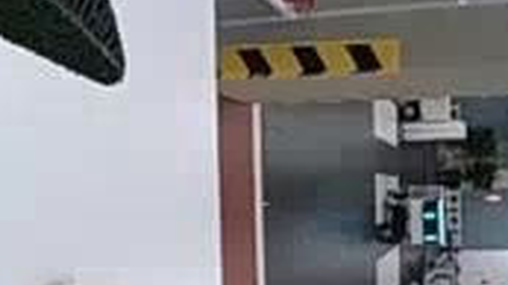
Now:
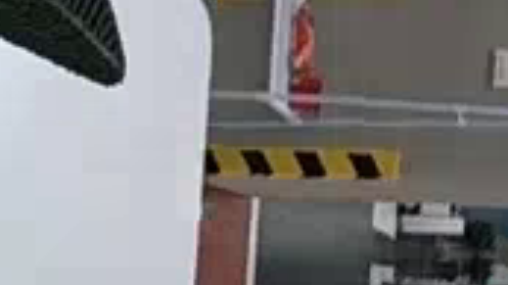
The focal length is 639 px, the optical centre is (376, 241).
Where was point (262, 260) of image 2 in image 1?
[268, 171]
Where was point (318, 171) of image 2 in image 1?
[317, 67]
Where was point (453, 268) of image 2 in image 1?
[456, 176]
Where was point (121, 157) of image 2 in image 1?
out of view
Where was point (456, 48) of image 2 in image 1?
out of view
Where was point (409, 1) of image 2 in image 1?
out of view
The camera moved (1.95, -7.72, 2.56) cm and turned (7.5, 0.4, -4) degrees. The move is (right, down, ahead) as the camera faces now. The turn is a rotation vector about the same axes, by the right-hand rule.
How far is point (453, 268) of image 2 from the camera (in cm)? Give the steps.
Same point in image 1: (456, 176)
Lens distortion: small
Corrected for the turn = (456, 176) rotated by (-7.5, -0.4, 4) degrees = (453, 265)
Parallax in y = 265 - 268 = -3 px, too small to triangulate
Depth ~ 1099.8 cm
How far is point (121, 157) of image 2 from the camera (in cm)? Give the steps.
Same point in image 1: out of view, so can't triangulate
Depth ~ 45.9 cm
